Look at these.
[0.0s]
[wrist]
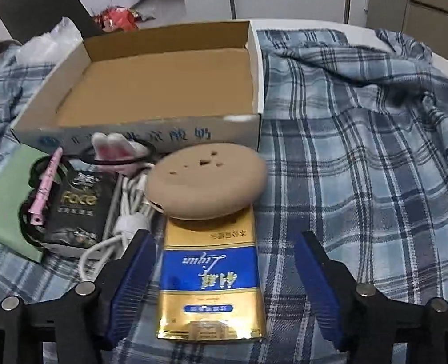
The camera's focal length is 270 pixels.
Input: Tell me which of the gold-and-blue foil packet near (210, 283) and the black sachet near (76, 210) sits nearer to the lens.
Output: The gold-and-blue foil packet
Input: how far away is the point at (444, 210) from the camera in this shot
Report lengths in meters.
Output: 0.161 m
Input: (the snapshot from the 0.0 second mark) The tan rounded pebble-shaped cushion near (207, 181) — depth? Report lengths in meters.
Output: 0.158 m
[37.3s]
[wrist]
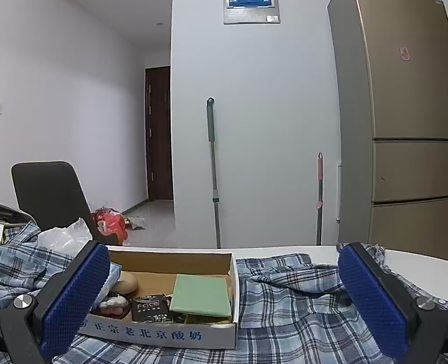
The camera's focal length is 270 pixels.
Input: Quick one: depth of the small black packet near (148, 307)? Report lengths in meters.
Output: 0.304 m
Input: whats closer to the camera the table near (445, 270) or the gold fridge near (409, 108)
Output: The table
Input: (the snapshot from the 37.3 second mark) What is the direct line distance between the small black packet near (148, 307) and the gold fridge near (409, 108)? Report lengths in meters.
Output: 1.099 m
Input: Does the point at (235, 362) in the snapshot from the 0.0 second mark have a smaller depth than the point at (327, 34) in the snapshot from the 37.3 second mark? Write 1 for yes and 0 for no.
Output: 1
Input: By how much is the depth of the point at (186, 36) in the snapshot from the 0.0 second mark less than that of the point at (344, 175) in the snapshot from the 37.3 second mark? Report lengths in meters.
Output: 1.047 m
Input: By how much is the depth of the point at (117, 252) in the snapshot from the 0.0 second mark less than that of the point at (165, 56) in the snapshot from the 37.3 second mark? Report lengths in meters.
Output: 3.842 m
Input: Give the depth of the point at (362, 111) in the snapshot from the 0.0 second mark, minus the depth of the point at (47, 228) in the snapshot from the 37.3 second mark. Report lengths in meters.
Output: -0.770 m
